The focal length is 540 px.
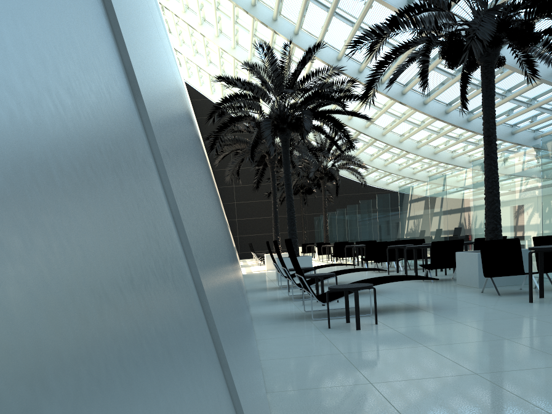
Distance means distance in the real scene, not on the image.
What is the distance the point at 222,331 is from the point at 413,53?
37.1 ft

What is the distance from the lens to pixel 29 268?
35cm

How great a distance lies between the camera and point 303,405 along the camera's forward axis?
348 centimetres

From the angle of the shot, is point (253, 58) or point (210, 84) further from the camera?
point (210, 84)

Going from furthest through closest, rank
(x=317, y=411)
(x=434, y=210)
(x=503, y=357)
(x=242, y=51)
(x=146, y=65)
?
(x=242, y=51)
(x=434, y=210)
(x=503, y=357)
(x=317, y=411)
(x=146, y=65)

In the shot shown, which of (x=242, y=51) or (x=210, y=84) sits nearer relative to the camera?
(x=242, y=51)

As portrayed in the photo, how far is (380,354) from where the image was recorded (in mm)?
4905

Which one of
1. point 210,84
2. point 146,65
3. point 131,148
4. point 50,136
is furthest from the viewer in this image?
point 210,84

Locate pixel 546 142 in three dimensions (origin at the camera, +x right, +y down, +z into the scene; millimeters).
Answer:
(4827, -1115, 10022)

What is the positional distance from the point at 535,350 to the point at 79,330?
498cm

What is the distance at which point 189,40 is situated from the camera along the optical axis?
31.9 metres

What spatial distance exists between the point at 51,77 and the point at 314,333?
5957mm

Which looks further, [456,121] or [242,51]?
[242,51]

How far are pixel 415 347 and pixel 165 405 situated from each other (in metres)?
4.87

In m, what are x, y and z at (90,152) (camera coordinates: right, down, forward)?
(-0.23, -0.06, 0.67)

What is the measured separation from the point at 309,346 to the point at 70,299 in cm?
532

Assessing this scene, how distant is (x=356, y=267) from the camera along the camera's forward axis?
19.3m

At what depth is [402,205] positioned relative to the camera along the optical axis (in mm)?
18470

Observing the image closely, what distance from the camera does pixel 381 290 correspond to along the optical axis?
10.6m

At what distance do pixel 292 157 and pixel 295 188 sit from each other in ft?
51.6

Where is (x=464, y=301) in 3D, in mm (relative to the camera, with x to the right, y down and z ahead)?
(2875, 1435, 8105)

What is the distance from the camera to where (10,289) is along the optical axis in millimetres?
313

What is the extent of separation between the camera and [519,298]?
8.01 metres
